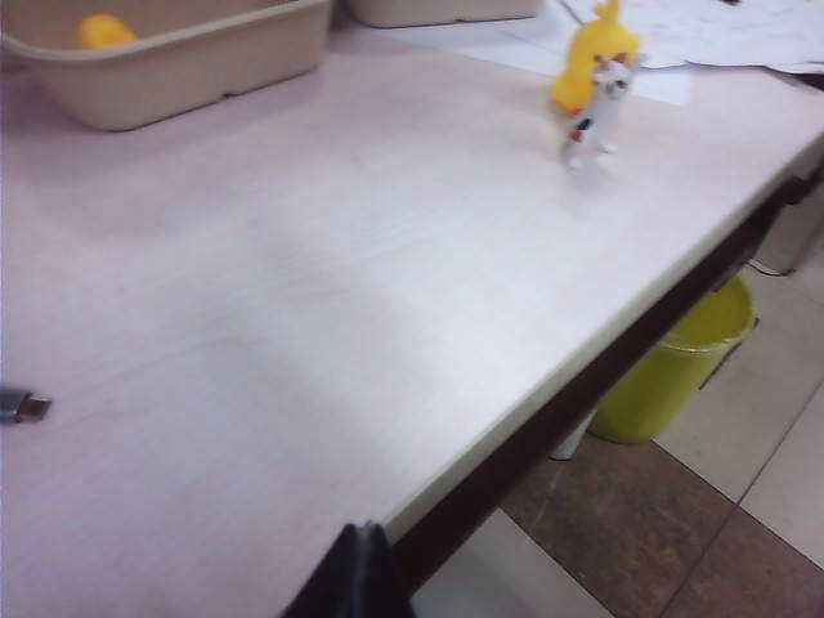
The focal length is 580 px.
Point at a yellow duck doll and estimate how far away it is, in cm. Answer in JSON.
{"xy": [601, 37], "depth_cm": 31.6}
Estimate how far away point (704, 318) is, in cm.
96.2
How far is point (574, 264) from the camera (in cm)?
25.9
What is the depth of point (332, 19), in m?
0.42
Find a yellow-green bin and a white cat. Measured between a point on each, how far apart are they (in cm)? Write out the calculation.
Yellow-green bin: pixel (648, 398), depth ≈ 92.9 cm
White cat: pixel (613, 77), depth ≈ 28.2 cm
Offset in the image plane ≈ 36.5 cm
Depth offset = 92.9 - 28.2 = 64.7 cm
Straight-line distance = √(offset in the image plane² + depth offset²) = √(36.5² + 64.7²) = 74.3 cm
